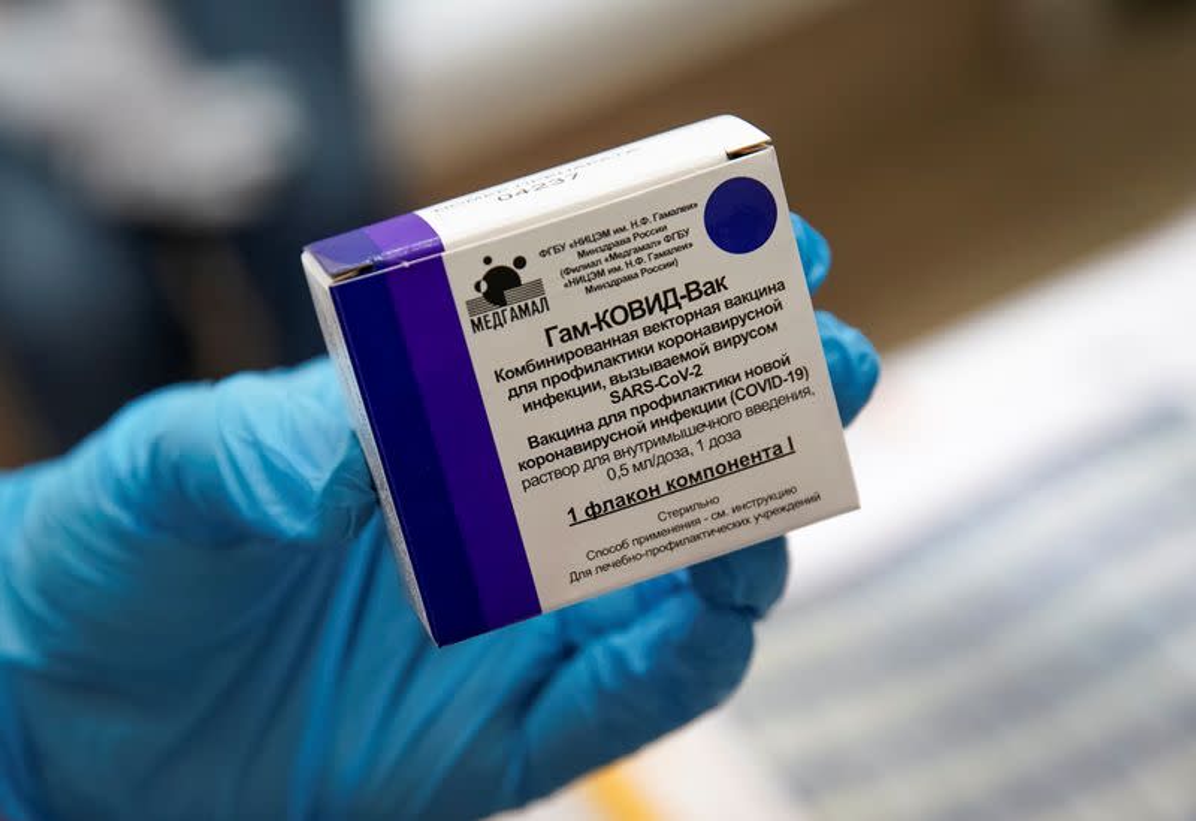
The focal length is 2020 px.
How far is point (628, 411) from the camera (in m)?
0.27
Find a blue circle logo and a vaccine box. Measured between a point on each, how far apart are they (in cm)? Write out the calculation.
Blue circle logo: pixel (740, 216), depth ≈ 26.3 cm
Vaccine box: pixel (586, 377), depth ≈ 26.4 cm
Difference in the image plane ≈ 2.9 cm
Depth difference = 26.4 - 26.3 = 0.1 cm
Straight-line distance = sqrt(difference in the image plane^2 + depth difference^2) = sqrt(2.9^2 + 0.1^2) = 2.9 cm
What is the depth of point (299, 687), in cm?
34.8
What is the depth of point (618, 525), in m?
0.27
